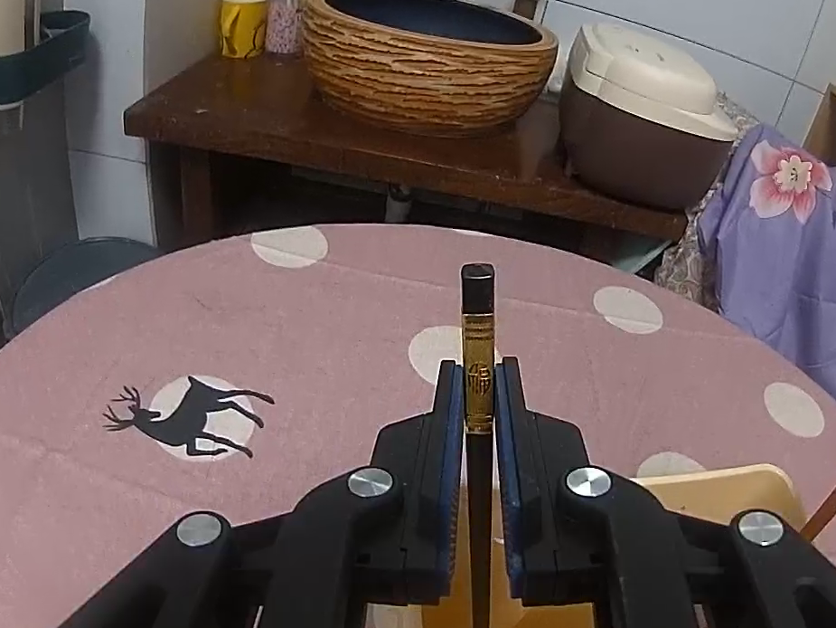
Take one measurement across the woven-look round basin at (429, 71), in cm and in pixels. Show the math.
True size ≈ 34.0 cm
Opposite edges: (302, 43), (544, 89)
Size in the image = √((544 − 302)² + (89 − 43)²) = 246 px
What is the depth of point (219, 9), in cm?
85.1
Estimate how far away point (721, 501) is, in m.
0.185
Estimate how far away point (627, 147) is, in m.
0.649
